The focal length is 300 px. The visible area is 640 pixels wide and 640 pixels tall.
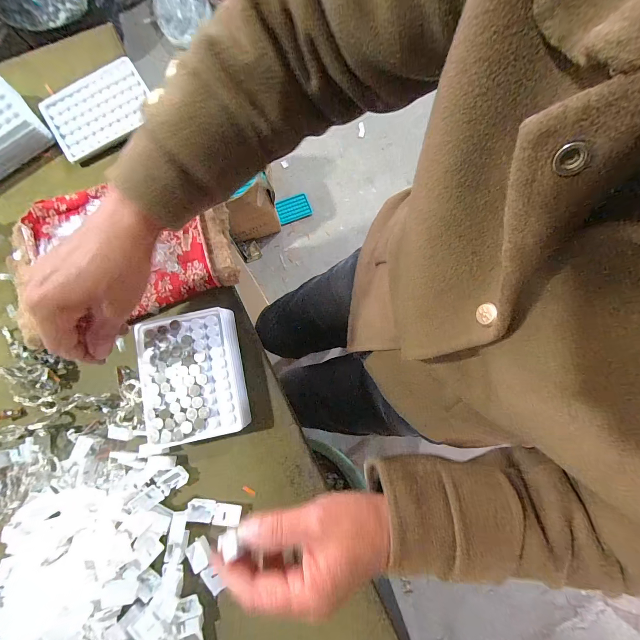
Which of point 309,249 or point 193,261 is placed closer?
point 193,261

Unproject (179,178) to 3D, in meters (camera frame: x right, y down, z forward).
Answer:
(-0.099, -0.100, 0.211)

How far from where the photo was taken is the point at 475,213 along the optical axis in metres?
0.18

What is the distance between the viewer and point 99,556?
0.27 m

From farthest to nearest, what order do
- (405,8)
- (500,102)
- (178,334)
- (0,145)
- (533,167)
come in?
(0,145), (178,334), (405,8), (500,102), (533,167)

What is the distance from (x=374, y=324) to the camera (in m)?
0.40

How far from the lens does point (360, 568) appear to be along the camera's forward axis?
8.10 inches

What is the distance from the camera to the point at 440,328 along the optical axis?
224 mm

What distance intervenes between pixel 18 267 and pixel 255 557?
0.40 meters

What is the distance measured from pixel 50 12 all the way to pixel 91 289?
155.9 centimetres

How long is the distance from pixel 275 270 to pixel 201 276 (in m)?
0.75

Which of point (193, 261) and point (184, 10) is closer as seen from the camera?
point (193, 261)

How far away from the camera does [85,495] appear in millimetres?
295

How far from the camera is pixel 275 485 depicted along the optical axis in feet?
1.05

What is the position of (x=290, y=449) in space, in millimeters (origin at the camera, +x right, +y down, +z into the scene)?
(-32, 143, 330)

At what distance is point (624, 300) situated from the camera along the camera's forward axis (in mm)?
134

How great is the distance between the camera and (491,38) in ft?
0.44

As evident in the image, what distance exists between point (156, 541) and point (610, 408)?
14.78 inches

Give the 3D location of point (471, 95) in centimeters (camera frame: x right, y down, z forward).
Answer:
(7.5, -11.1, 14.8)

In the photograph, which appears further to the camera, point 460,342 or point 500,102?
point 460,342

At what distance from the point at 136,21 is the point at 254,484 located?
1.80 metres

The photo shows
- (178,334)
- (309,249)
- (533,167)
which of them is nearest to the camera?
(533,167)

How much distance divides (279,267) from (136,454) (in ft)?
2.75
